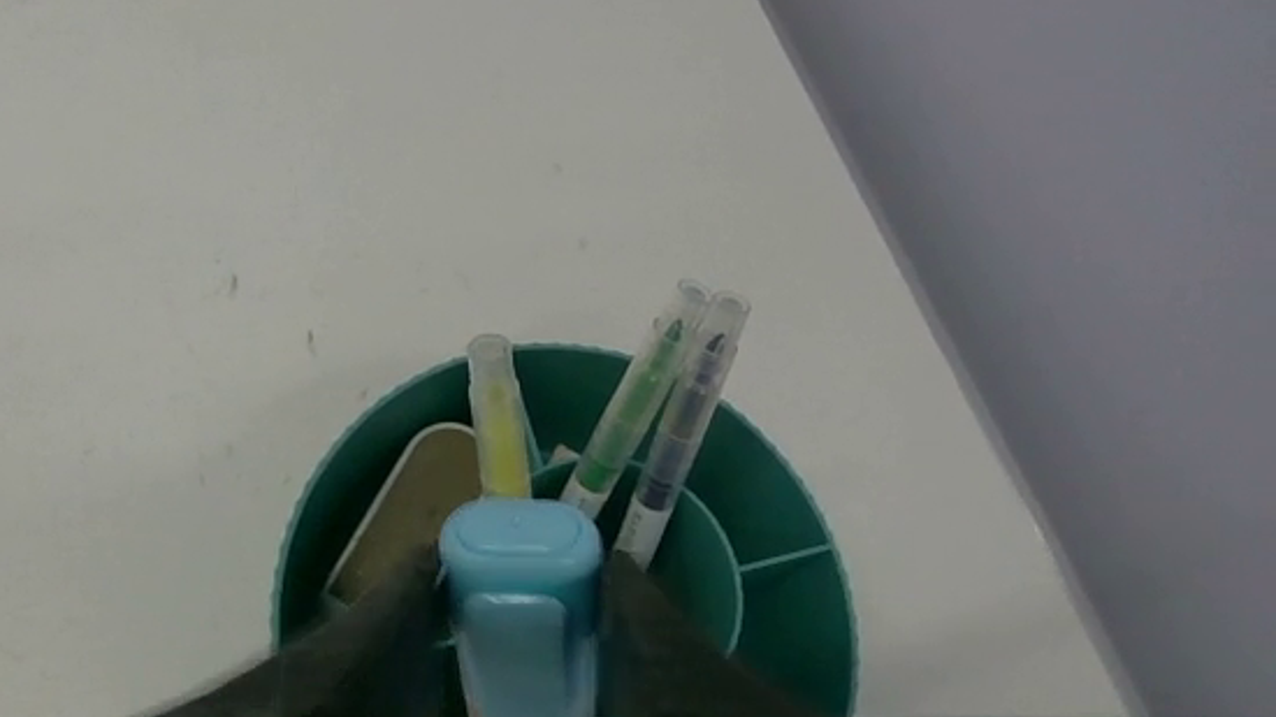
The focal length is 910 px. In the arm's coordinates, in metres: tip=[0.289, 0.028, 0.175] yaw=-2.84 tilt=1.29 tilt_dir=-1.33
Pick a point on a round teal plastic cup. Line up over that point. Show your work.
Round teal plastic cup: pixel (762, 620)
Spot straight below the gripper: (518, 574)
Offset right in the image ≈ 0.083 m
Offset up in the image ≈ 0.018 m, ignoring height (the point only appears below the landing spot because of the viewpoint)
Image right, in the arm's axes = (cos(yaw), sin(yaw)) = (cos(-2.84), sin(-2.84)) = (-0.955, -0.297)
Image up, in the arm's axes = (-sin(yaw), cos(yaw)) = (0.297, -0.955)
Move = offset right × image right + offset up × image up = 0.083 × (-0.955, -0.297) + 0.018 × (0.297, -0.955) = (-0.074, -0.042) m
Goal = tip + move = (0.289, 0.028) + (-0.074, -0.042) = (0.215, -0.014) m
Distance to move = √((-0.074)² + (-0.042)²) = 0.085 m
Lined up before the move (within 0.02 m)? 0.085 ≥ 0.02, so no
